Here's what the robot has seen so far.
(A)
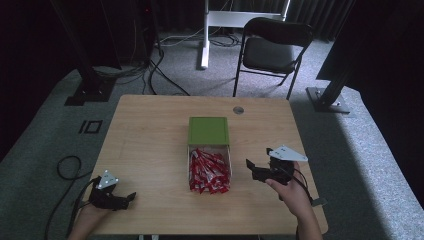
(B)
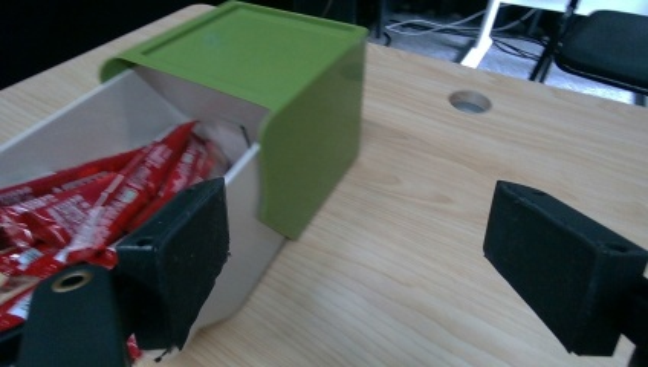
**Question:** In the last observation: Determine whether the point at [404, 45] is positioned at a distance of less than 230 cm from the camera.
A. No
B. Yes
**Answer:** B

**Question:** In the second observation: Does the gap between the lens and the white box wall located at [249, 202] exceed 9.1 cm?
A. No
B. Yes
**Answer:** B

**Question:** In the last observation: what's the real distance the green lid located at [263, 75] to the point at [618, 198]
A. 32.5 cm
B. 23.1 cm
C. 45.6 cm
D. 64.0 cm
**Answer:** A

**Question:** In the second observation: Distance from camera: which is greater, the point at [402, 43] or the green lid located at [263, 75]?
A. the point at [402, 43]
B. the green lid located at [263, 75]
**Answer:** A

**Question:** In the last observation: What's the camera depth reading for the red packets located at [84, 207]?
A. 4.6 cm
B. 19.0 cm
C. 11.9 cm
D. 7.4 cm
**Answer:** B

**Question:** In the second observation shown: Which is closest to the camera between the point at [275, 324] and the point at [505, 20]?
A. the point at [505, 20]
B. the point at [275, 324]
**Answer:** B

